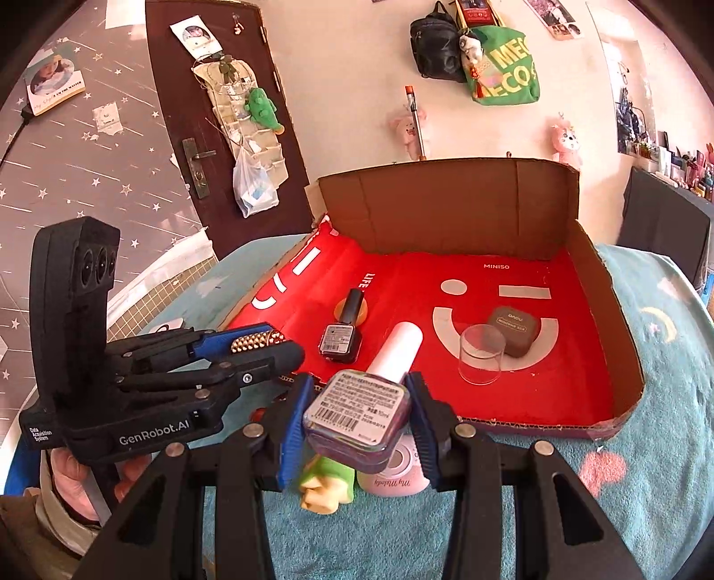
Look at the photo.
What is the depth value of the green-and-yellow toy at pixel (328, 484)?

around 14.2cm

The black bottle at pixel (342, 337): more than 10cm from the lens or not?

yes

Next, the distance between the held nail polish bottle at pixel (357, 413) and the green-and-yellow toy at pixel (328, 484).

around 8.8cm

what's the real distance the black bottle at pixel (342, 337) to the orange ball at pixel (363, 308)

around 4.8cm

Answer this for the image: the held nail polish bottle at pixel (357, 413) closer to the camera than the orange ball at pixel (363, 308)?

yes

